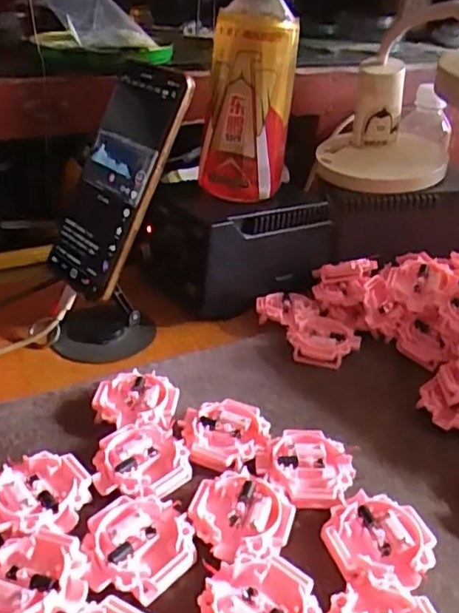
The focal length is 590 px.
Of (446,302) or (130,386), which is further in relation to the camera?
(446,302)

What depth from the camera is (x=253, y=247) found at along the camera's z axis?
491 millimetres

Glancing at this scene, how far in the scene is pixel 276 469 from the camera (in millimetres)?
335

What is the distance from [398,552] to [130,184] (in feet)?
0.922

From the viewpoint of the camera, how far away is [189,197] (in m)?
0.517

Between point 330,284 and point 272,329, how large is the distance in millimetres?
74

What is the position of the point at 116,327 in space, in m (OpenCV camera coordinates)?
(-0.092, 0.017, 0.479)

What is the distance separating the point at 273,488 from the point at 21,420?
0.553 feet

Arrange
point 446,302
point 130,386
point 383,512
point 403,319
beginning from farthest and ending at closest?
point 403,319 → point 446,302 → point 130,386 → point 383,512

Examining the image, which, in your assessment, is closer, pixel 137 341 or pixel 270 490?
pixel 270 490

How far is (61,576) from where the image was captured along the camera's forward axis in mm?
262

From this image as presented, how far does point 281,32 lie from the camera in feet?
1.523

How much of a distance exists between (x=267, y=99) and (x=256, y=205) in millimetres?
86

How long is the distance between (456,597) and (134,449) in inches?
7.24

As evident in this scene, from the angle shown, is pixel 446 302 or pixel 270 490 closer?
pixel 270 490

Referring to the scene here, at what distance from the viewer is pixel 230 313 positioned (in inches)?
19.89

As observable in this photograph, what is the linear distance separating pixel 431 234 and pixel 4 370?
0.403 m

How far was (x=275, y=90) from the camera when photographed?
472 millimetres

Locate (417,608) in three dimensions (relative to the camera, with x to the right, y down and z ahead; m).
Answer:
(0.085, 0.137, 0.267)

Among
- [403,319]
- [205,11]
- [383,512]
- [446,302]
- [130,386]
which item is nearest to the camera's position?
[383,512]

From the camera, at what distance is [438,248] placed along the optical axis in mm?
576

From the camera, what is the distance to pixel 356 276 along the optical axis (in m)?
0.514

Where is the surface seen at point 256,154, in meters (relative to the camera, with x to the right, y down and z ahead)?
(0.022, -0.128, 0.492)
